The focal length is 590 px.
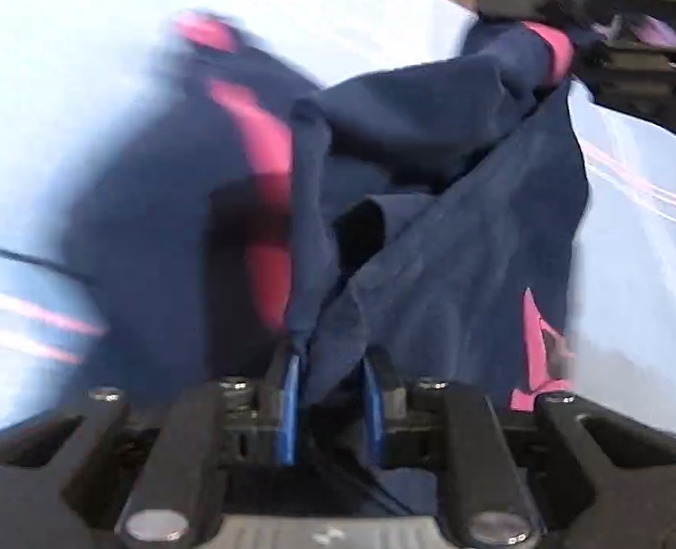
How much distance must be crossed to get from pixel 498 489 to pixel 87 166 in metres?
0.219

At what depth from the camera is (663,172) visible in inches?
26.21

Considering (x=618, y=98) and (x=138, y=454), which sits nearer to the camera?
(x=138, y=454)

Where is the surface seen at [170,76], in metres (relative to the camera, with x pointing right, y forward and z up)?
(-0.092, 0.297, 0.108)

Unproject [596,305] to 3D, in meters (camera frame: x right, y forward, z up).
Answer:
(0.185, 0.389, -0.025)

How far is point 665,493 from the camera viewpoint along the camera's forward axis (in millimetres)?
65

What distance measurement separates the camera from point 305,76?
1.186 ft

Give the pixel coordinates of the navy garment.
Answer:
(447, 200)

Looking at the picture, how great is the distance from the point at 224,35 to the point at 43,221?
7.85 inches

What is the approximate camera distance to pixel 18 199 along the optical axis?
20.5cm

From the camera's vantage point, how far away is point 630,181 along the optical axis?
23.14 inches

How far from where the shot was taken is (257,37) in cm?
36.7

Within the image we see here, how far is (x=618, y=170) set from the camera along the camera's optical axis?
58.4 cm

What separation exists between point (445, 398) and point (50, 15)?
299 millimetres

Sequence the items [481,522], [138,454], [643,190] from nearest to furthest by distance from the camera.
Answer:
[481,522] → [138,454] → [643,190]

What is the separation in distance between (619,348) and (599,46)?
0.208 m

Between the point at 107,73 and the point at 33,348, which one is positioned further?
the point at 107,73

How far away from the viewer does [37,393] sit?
0.562ft
